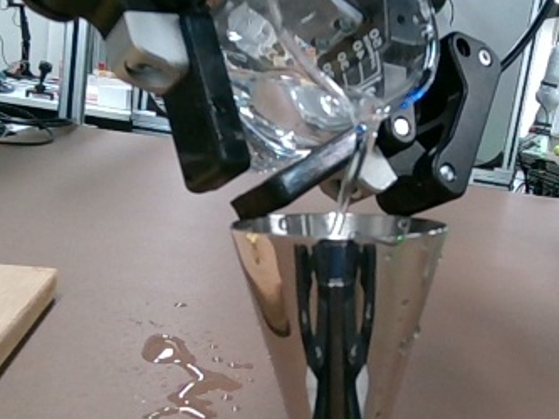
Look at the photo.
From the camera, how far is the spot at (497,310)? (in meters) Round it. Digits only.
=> 0.53
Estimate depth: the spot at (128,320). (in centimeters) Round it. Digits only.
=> 41
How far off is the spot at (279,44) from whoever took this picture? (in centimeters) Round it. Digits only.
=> 18
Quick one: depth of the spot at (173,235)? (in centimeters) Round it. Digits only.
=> 64
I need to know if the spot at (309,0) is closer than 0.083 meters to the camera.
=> No.
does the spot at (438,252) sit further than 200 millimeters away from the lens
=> No.
